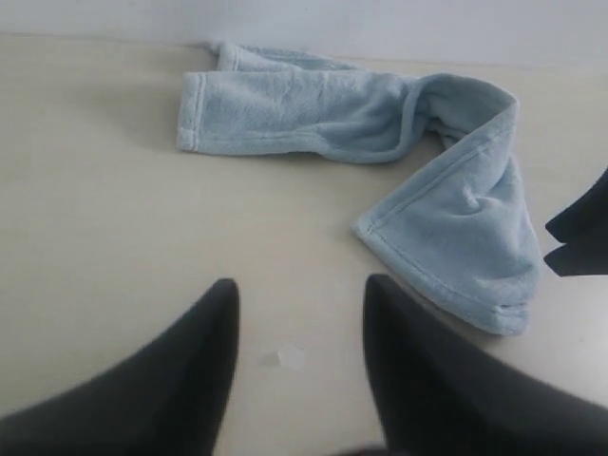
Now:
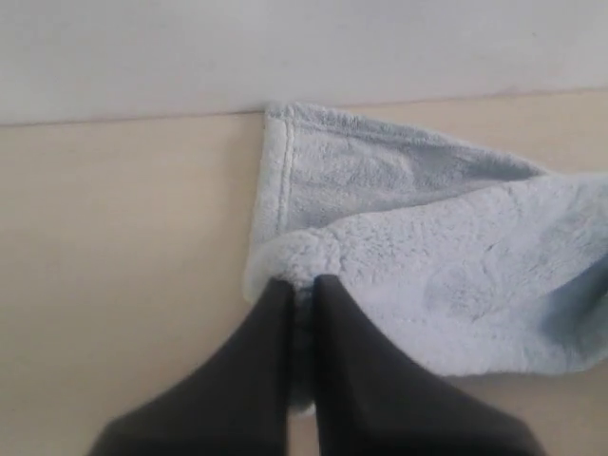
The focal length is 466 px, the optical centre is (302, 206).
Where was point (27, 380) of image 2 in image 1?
out of view
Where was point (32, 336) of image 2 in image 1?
out of view
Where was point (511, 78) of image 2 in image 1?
[308, 37]
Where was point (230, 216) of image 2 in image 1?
[94, 88]
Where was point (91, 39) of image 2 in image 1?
out of view
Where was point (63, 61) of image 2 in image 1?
out of view
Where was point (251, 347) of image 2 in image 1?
on the gripper
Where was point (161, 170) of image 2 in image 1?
[46, 58]
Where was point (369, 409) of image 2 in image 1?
on the gripper
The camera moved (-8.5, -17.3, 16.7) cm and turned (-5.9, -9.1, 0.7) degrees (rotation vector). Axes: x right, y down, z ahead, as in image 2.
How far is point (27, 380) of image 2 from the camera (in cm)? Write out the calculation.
In image 1: out of view, so can't triangulate
Estimated depth ≈ 24.5 cm
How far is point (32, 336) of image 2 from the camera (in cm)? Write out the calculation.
In image 1: out of view, so can't triangulate
Estimated depth ≈ 25.7 cm
